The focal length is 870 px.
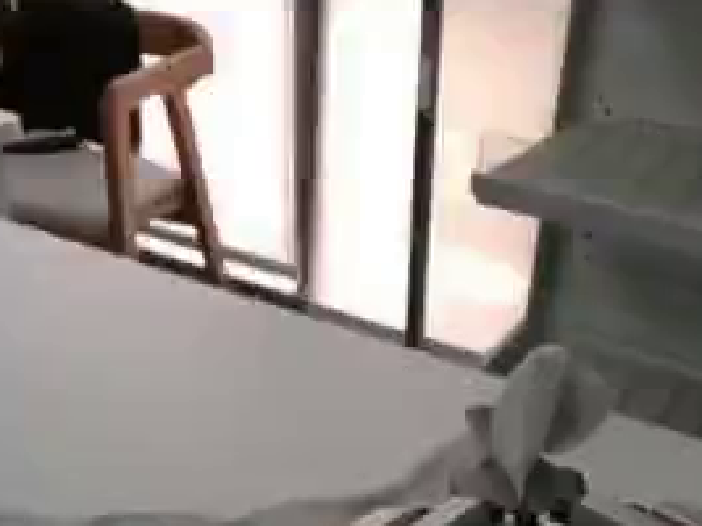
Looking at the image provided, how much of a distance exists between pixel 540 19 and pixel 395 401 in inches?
48.73

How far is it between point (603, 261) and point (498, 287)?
16.64 inches

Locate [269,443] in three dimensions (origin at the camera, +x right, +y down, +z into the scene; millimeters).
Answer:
(-38, 87, 431)

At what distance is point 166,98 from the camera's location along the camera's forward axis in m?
1.674

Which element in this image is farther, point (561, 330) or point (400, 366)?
point (561, 330)

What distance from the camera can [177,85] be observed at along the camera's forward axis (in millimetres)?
1658

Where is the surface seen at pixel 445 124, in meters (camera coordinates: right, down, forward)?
(0.193, -0.274, 1.747)

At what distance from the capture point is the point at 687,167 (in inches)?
43.42

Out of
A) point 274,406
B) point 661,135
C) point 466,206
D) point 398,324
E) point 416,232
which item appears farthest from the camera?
point 398,324

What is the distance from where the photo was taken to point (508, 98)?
164.1 centimetres

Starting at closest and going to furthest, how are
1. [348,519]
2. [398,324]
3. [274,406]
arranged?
1. [348,519]
2. [274,406]
3. [398,324]

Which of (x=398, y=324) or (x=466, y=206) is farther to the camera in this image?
(x=398, y=324)

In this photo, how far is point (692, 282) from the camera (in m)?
1.291

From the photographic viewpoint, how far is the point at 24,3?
191.5cm

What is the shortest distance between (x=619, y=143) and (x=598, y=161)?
0.101 m

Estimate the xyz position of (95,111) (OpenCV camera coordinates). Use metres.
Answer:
(-0.525, -0.315, 1.961)

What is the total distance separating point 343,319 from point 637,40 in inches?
41.50

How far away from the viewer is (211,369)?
1.633ft

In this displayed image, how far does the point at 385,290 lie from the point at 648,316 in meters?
0.751

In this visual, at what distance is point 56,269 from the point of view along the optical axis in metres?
0.625

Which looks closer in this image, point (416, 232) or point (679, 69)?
point (416, 232)

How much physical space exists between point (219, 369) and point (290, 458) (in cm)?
9.6

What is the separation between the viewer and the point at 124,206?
1579mm
